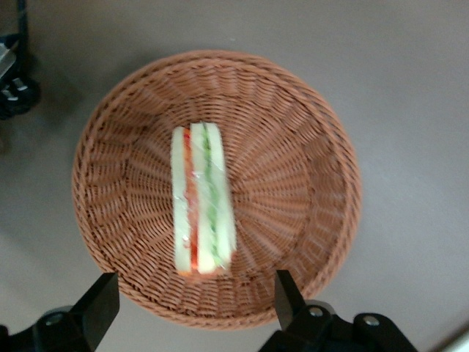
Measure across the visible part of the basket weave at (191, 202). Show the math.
True size ~ 29.0 cm
Opposite edges: (96, 260), (336, 116)
Apparent size = sqrt((336 - 96)**2 + (260 - 116)**2) = 280 px
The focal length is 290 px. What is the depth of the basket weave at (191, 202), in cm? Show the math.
Depth = focal length * true size / apparent size = 290 * 29.0 / 280 = 30.0 cm
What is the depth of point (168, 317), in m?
0.320
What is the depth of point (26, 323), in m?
0.398
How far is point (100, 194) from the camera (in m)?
0.310
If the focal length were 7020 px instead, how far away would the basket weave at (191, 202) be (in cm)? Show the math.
Depth = focal length * true size / apparent size = 7020 * 29.0 / 280 = 727.1 cm
